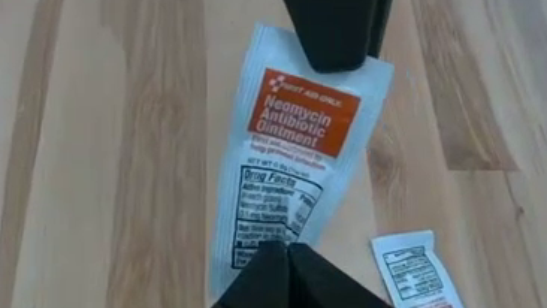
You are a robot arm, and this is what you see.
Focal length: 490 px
Prompt: So how far is the packet at (x=292, y=148) from the surface at (x=351, y=75)?
A) 4.2 cm
B) 9.0 cm
C) 2.0 cm
D) 1.0 cm
Response: C

Prompt: Work out how far the packet at (x=292, y=148) is from the camera's viewpoint.
A) 10.9 cm
B) 16.2 cm
Response: A

Prompt: delta depth the surface at (x=520, y=210) vs the surface at (x=351, y=75)?
A) 16.0 cm
B) 7.7 cm
Response: A

Prompt: Determine whether the surface at (x=242, y=39) or the surface at (x=359, y=139) is closer to the camera.
A) the surface at (x=242, y=39)
B) the surface at (x=359, y=139)
Response: B

Prompt: Distance of the surface at (x=79, y=123) from the lens?
A) 14.2 cm
B) 4.1 cm
C) 7.7 cm
D) 26.4 cm
Response: D

Prompt: What distance separates the surface at (x=114, y=302) from the camera?
A) 33.6 cm
B) 22.2 cm
Response: B

Prompt: Tell me if the surface at (x=18, y=129) is beyond 10 cm from the camera.
A) Yes
B) No
Response: A

